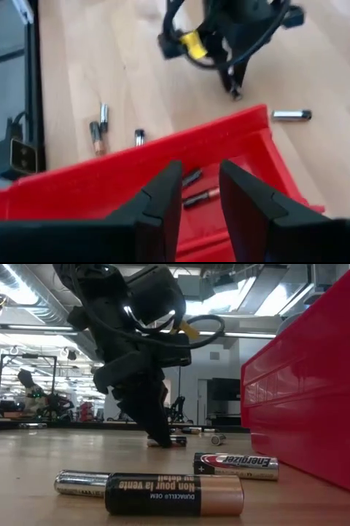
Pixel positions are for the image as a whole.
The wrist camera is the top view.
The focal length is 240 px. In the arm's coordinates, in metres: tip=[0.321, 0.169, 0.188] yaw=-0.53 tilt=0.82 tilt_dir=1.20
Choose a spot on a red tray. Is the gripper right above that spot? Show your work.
Red tray: at (241, 138)
Spot straight below the gripper: (217, 215)
Gap right in the picture: about 0.033 m
Gap up in the picture: about 0.076 m
Picture right, in the arm's axes = (cos(yaw), sin(yaw)) = (cos(-0.53), sin(-0.53)) = (0.863, -0.506)
Picture up, in the arm's axes = (-sin(yaw), cos(yaw)) = (0.506, 0.863)
Move = gap right * picture right + gap up * picture up = 0.033 * (0.863, -0.506) + 0.076 * (0.506, 0.863) = (0.067, 0.049) m
Target = tip + move = (0.321, 0.169) + (0.067, 0.049) = (0.388, 0.218) m
Distance to move = sqrt(0.067^2 + 0.049^2) = 0.083 m
Lined up (within 0.02 m)? 0.083 >= 0.02, so no
